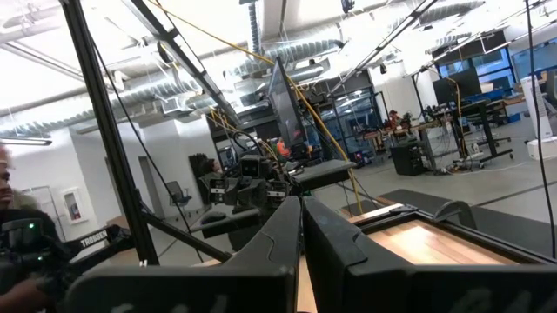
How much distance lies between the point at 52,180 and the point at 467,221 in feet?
18.833

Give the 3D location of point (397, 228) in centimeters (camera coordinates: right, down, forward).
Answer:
(31.6, 18.3, 73.3)

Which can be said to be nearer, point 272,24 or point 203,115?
point 272,24

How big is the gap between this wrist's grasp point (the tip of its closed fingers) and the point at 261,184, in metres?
0.512

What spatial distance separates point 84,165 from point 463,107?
6143mm

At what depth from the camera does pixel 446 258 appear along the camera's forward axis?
20.74 inches

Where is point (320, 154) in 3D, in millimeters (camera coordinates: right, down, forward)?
(263, -25, 1669)

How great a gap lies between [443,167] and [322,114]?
243.7 cm

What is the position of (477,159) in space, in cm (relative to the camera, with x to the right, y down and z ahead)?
(304.2, 1.6, 421.6)

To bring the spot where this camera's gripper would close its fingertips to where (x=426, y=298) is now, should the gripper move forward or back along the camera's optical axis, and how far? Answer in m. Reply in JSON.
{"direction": "back", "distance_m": 0.073}

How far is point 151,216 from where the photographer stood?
0.754 meters

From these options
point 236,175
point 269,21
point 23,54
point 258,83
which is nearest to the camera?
point 236,175

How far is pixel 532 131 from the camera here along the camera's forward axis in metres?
4.370

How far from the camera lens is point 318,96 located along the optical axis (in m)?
5.746

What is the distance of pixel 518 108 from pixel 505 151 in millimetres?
900

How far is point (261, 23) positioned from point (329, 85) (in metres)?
2.477

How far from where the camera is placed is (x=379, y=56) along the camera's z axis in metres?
5.510

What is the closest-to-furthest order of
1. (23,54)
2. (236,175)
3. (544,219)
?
(236,175) → (544,219) → (23,54)

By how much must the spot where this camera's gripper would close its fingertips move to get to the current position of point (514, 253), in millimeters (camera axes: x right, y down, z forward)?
(387, 140, 355)

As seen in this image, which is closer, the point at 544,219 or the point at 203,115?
the point at 544,219

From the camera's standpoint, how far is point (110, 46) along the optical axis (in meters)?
3.397

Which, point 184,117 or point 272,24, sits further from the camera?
point 184,117

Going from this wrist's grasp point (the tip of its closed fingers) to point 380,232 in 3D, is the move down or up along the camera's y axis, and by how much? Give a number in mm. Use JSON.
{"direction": "down", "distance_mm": 177}

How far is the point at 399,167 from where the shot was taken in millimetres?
5025

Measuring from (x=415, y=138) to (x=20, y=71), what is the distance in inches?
228.24

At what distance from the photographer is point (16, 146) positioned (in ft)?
14.807

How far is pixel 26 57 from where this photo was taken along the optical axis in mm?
3090
